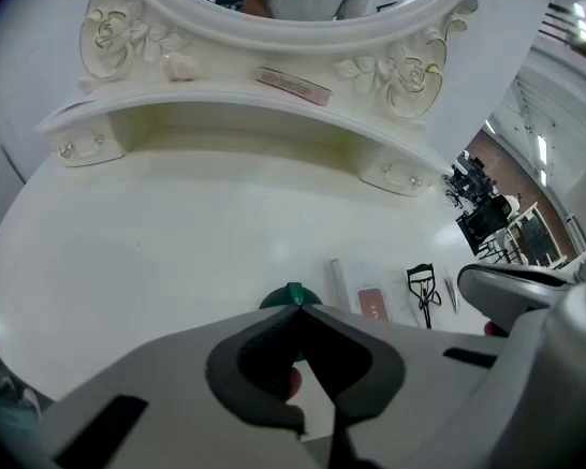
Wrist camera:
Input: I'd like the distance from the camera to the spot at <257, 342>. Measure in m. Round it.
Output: roughly 0.06 metres
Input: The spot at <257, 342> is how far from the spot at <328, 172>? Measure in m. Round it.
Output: roughly 0.25 metres
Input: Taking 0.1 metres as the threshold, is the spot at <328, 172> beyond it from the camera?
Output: yes
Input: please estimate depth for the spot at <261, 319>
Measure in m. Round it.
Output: roughly 0.08 metres
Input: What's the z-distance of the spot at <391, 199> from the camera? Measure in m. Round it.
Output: roughly 0.25 metres
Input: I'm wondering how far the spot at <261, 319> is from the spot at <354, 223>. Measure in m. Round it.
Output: roughly 0.16 metres
